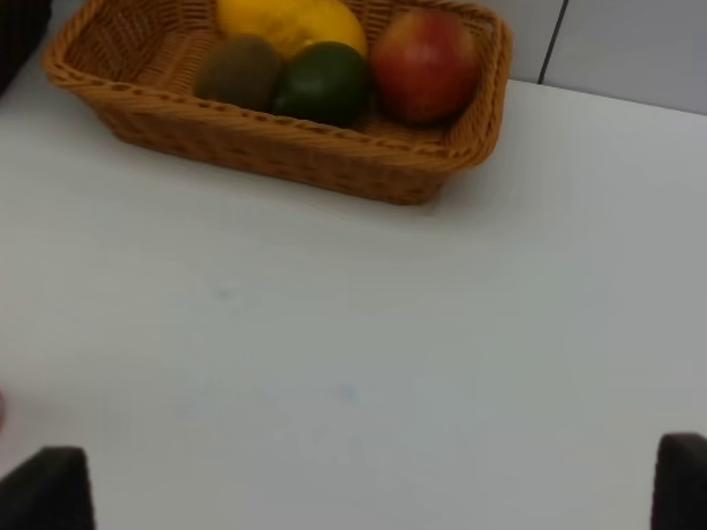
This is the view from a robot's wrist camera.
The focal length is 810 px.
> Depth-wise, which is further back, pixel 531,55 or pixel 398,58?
pixel 531,55
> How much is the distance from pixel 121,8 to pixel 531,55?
12.8 inches
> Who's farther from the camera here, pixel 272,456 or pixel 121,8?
pixel 121,8
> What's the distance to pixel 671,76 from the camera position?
25.9 inches
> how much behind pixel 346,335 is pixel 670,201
4.7 inches
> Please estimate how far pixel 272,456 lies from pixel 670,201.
14.1 inches
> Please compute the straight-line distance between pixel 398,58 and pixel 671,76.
9.7 inches
